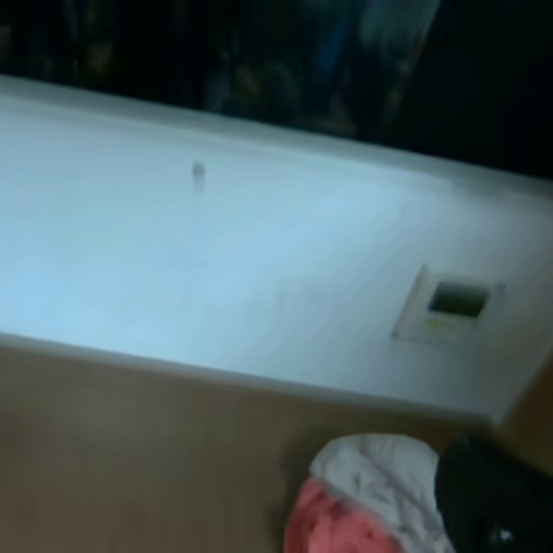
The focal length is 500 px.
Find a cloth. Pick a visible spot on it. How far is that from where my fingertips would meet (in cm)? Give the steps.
Where the fingertips would meet: at (204, 458), depth ≈ 9.5 cm
Cloth: at (375, 467), depth ≈ 59.1 cm
Ahead = object depth − fingertip depth = 59.1 − 9.5 = 49.6 cm
Right of the fingertips ≈ 20.2 cm
Down from the fingertips ≈ 19.4 cm
Straight-line distance = √(ahead² + right² + down²) = √(49.6² + 20.2² + 19.4²) = 57.0 cm
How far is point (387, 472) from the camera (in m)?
0.58
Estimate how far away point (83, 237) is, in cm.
70.4
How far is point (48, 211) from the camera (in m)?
0.69
